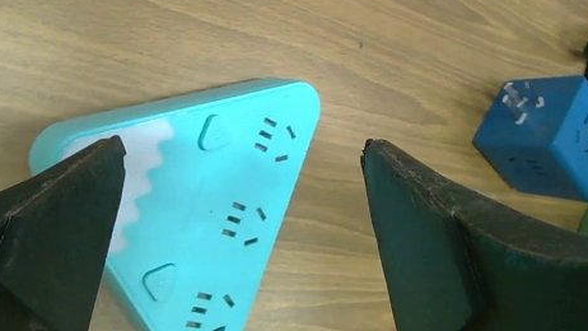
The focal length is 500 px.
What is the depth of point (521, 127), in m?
0.321
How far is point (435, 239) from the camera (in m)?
0.091
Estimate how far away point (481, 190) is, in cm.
35.0
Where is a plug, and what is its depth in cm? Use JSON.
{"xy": [549, 135], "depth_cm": 30.1}
